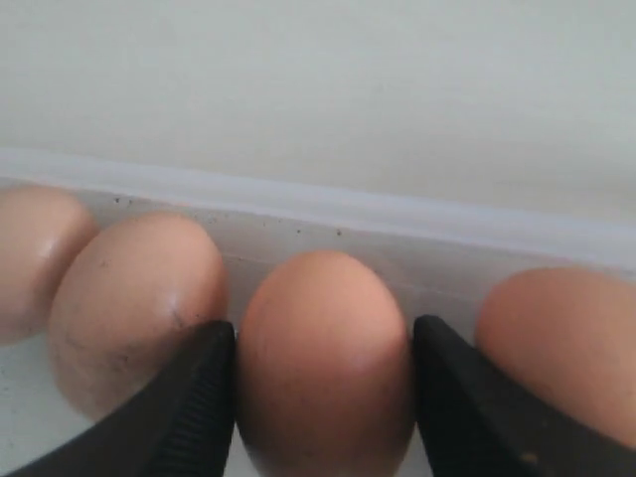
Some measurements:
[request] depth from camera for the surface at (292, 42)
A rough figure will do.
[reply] 15 centimetres
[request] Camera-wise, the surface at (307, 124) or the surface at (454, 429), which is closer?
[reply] the surface at (454, 429)
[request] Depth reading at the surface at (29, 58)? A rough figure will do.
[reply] 18 centimetres
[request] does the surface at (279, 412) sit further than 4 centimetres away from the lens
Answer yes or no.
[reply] yes
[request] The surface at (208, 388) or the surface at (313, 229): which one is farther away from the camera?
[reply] the surface at (313, 229)
